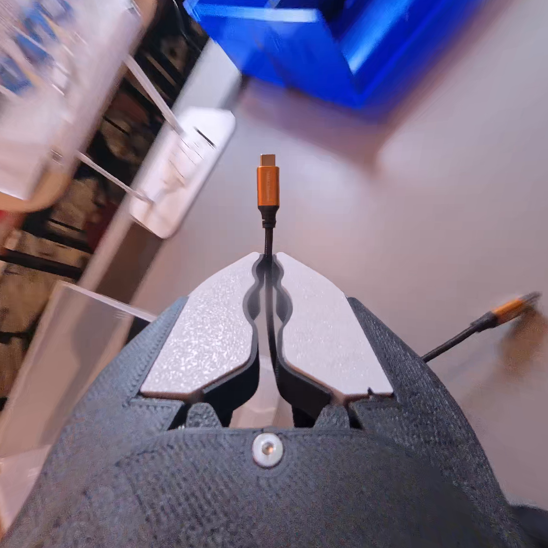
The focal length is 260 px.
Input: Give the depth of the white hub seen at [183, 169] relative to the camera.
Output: Estimated at 41.2 centimetres.
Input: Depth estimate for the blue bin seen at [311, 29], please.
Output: Estimated at 21.6 centimetres.
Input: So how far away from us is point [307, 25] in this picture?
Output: That's 21.4 centimetres.
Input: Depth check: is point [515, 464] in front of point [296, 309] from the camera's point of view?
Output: No.
